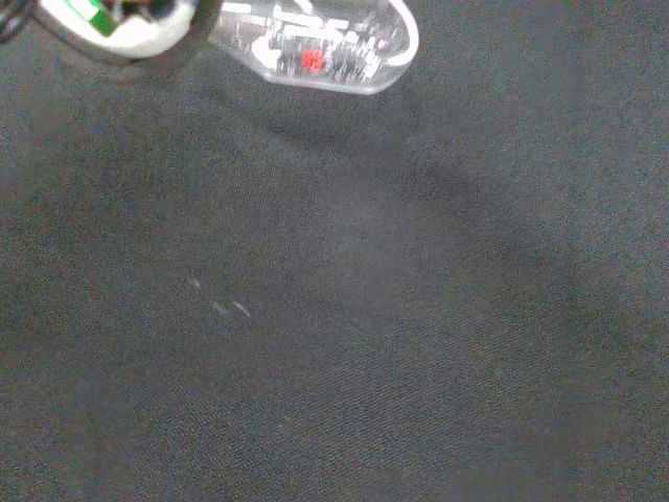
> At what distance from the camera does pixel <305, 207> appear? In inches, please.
8.0 in
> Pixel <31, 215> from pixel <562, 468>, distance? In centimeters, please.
16.8 cm
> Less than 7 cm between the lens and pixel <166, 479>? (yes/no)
no
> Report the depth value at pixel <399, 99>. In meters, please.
0.228 m
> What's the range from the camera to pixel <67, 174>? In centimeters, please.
19.2 cm
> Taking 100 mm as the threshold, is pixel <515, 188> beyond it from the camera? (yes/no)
yes
